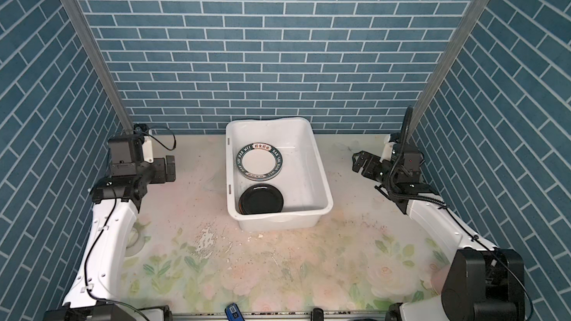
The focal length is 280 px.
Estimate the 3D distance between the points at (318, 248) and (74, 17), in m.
1.037
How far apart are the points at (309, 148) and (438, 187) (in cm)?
51.4
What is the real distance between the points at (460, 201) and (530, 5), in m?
0.568
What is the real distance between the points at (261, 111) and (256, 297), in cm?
69.5
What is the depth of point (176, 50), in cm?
96.8
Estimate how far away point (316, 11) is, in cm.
87.4
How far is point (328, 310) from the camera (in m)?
0.814
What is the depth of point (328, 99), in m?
1.135
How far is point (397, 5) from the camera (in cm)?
86.2
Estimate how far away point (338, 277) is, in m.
0.858
